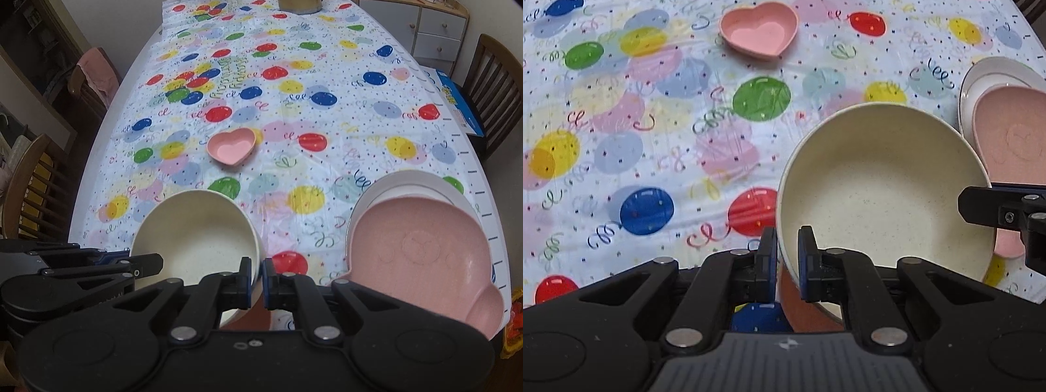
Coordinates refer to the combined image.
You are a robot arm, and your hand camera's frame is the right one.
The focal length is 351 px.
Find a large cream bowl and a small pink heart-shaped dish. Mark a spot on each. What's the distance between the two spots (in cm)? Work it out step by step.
Large cream bowl: at (885, 185), depth ≈ 18.5 cm
Small pink heart-shaped dish: at (758, 29), depth ≈ 33.1 cm
Gap across the image ≈ 16.2 cm
Depth gap = 33.1 - 18.5 = 14.6 cm
Straight-line distance = √(gap across the image² + depth gap²) = √(16.2² + 14.6²) = 21.8 cm
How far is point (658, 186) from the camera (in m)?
0.270
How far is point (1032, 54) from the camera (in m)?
0.389
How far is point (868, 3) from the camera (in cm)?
37.6
